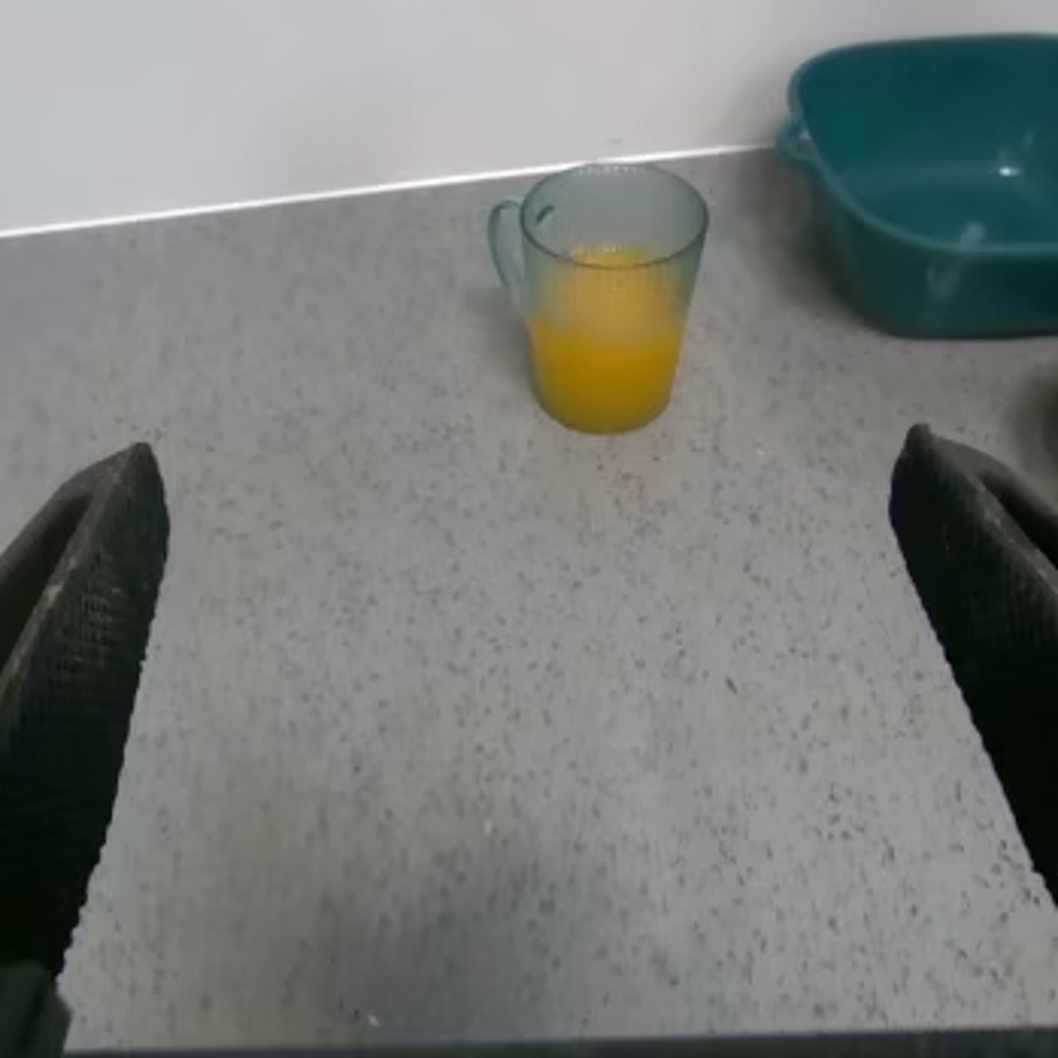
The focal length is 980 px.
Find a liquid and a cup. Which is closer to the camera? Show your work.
Liquid: at (607, 325), depth ≈ 44.0 cm
Cup: at (601, 237), depth ≈ 49.2 cm
Compare the depths: 44.0 < 49.2
Answer: liquid
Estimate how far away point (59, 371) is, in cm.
56.6
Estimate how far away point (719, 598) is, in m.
0.432
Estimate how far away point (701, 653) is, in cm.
41.5
